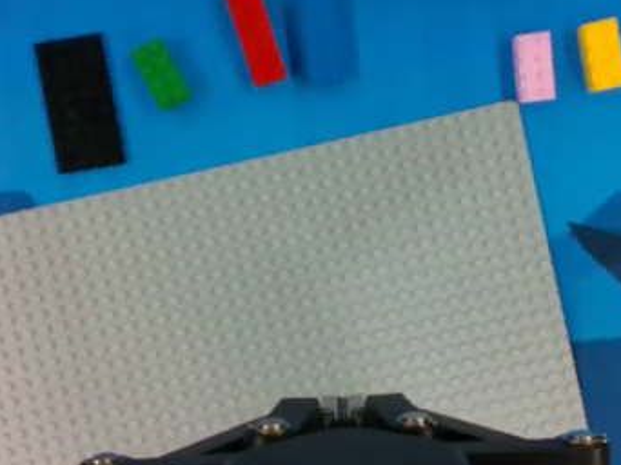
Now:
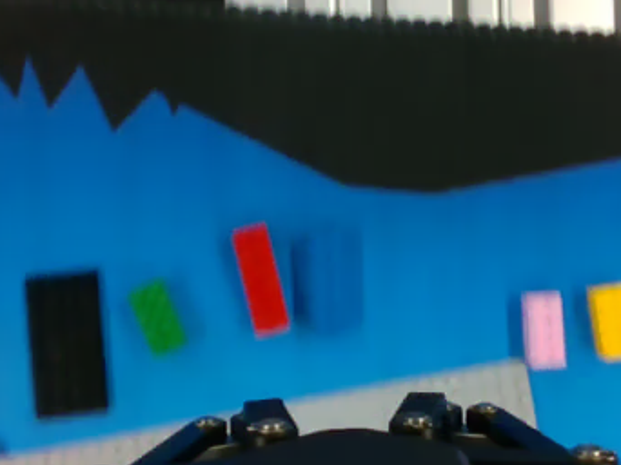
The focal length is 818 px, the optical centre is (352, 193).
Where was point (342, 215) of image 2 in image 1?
out of view
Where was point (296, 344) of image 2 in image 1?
[295, 96]
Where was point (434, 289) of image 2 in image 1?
[425, 36]
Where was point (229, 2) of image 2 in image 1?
out of view
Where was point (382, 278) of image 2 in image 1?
[373, 29]
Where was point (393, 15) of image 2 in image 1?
out of view
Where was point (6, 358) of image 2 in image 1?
[24, 121]
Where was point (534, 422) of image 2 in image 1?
[528, 155]
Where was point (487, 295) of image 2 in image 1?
[476, 39]
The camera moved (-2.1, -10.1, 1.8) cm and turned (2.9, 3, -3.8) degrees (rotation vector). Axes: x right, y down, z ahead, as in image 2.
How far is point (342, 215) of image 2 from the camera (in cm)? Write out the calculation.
Same point in image 1: out of view, so can't triangulate
Depth ≈ 39.1 cm
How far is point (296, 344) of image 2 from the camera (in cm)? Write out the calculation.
Same point in image 1: (295, 96)
Lens distortion: small
With the camera's turn undone = (295, 96) rotated by (-2.9, -3, 3.8) degrees = (257, 132)
Disparity in y = 132 − 344 = -212 px
Pixels from centre = 132 − 193 = -61 px
Depth = (focal length × move down − pixels from centre × move ahead) ÷ disparity = (818 × (-10.1) − (-61) × 1.8) ÷ (-212) = (-8261.8 − (-109.8)) ÷ (-212) = -8152 ÷ (-212) = 38.5 cm
